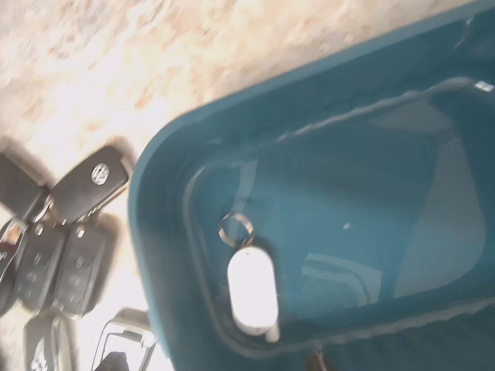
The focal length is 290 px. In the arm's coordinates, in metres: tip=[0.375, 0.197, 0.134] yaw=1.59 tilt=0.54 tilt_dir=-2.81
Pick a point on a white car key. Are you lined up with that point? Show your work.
White car key: pixel (251, 281)
Where the gripper would land: (244, 282)
Offset right in the picture: about 0.005 m
Offset up in the picture: about 0.000 m
Picture right, in the arm's axes = (cos(yaw), sin(yaw)) = (cos(1.59), sin(1.59)) = (-0.019, 1.000)
Picture up, in the arm's axes = (-sin(yaw), cos(yaw)) = (-1.000, -0.019)
Move = offset right * picture right + offset up * picture up = 0.005 * (-0.019, 1.000) + 0.000 * (-1.000, -0.019) = (0.000, 0.005) m
Target = tip + move = (0.375, 0.197) + (0.000, 0.005) = (0.375, 0.202) m
Length of the move = sqrt(0.000^2 + 0.005^2) = 0.005 m
Lined up (within 0.02 m)? 0.005 < 0.02, so yes
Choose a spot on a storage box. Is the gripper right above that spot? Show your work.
Storage box: pixel (372, 89)
Where the gripper would land: (244, 282)
Offset right in the picture: about 0.080 m
Offset up in the picture: about 0.116 m
Picture right, in the arm's axes = (cos(yaw), sin(yaw)) = (cos(1.59), sin(1.59)) = (-0.019, 1.000)
Picture up, in the arm's axes = (-sin(yaw), cos(yaw)) = (-1.000, -0.019)
Move = offset right * picture right + offset up * picture up = 0.080 * (-0.019, 1.000) + 0.116 * (-1.000, -0.019) = (-0.118, 0.078) m
Target = tip + move = (0.375, 0.197) + (-0.118, 0.078) = (0.257, 0.275) m
Length of the move = sqrt((-0.118)^2 + 0.078^2) = 0.141 m
Lined up (within 0.02 m)? 0.141 >= 0.02, so no
